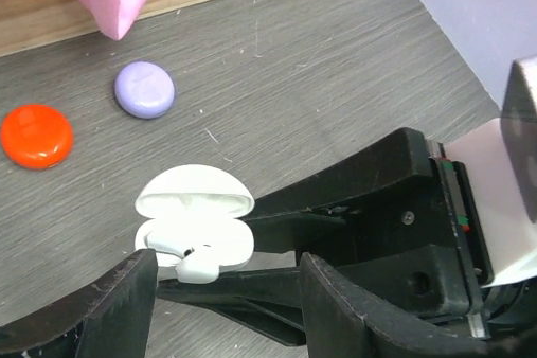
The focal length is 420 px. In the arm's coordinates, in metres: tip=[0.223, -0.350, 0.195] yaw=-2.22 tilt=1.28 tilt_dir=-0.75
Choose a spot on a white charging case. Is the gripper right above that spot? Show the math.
White charging case: at (200, 200)
Going straight down, the gripper lands at: (210, 270)
Error right in the picture ≈ -0.008 m
Error up in the picture ≈ 0.027 m
Picture right, in the arm's axes = (cos(yaw), sin(yaw)) = (cos(-2.22), sin(-2.22)) = (-0.605, -0.797)
Picture up, in the arm's axes = (-sin(yaw), cos(yaw)) = (0.797, -0.605)
Move = error right * picture right + error up * picture up = -0.008 * (-0.605, -0.797) + 0.027 * (0.797, -0.605) = (0.026, -0.010) m
Goal = tip + move = (0.223, -0.350) + (0.026, -0.010) = (0.249, -0.360) m
Distance to move = sqrt(0.026^2 + (-0.010)^2) = 0.028 m
Lined up (within 0.02 m)? 0.028 >= 0.02, so no
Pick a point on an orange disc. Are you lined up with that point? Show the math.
Orange disc: at (37, 137)
Going straight down, the gripper lands at: (210, 270)
Error right in the picture ≈ -0.093 m
Error up in the picture ≈ 0.119 m
Picture right, in the arm's axes = (cos(yaw), sin(yaw)) = (cos(-2.22), sin(-2.22)) = (-0.605, -0.797)
Picture up, in the arm's axes = (-sin(yaw), cos(yaw)) = (0.797, -0.605)
Move = error right * picture right + error up * picture up = -0.093 * (-0.605, -0.797) + 0.119 * (0.797, -0.605) = (0.151, 0.002) m
Goal = tip + move = (0.223, -0.350) + (0.151, 0.002) = (0.374, -0.348) m
Distance to move = sqrt(0.151^2 + 0.002^2) = 0.151 m
Lined up (within 0.02 m)? 0.151 >= 0.02, so no
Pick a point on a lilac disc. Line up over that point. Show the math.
Lilac disc: at (143, 88)
Going straight down, the gripper lands at: (210, 270)
Error right in the picture ≈ -0.023 m
Error up in the picture ≈ 0.179 m
Picture right, in the arm's axes = (cos(yaw), sin(yaw)) = (cos(-2.22), sin(-2.22)) = (-0.605, -0.797)
Picture up, in the arm's axes = (-sin(yaw), cos(yaw)) = (0.797, -0.605)
Move = error right * picture right + error up * picture up = -0.023 * (-0.605, -0.797) + 0.179 * (0.797, -0.605) = (0.157, -0.090) m
Goal = tip + move = (0.223, -0.350) + (0.157, -0.090) = (0.380, -0.440) m
Distance to move = sqrt(0.157^2 + (-0.090)^2) = 0.181 m
Lined up already (within 0.02 m)? 0.181 >= 0.02, so no
